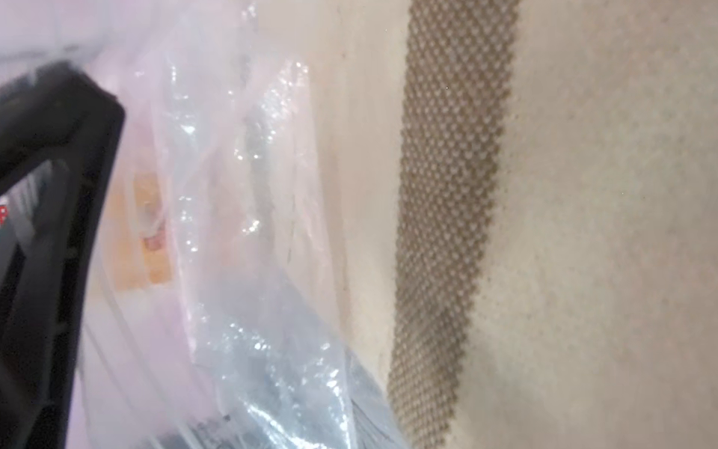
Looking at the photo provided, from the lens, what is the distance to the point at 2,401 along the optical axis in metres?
0.12

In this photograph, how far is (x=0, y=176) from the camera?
0.364ft

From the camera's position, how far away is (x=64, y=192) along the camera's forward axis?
118 mm

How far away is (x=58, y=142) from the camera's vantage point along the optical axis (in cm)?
11.9
